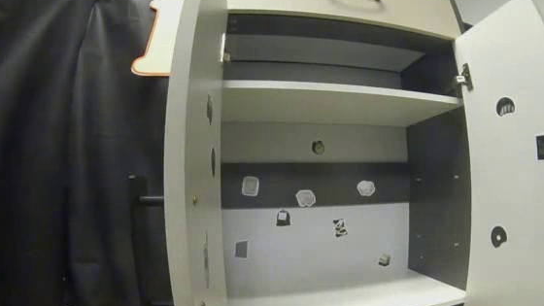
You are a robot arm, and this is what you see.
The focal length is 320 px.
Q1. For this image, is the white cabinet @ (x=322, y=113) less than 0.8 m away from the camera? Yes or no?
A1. yes

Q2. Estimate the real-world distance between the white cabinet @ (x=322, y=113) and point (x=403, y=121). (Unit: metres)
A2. 0.219

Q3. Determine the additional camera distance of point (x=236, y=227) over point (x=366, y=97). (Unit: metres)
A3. 0.134

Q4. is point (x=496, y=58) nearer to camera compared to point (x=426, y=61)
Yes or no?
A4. yes

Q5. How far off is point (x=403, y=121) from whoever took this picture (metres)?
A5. 0.702

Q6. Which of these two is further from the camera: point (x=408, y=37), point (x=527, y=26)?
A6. point (x=408, y=37)

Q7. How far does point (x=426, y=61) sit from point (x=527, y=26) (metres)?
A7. 0.315

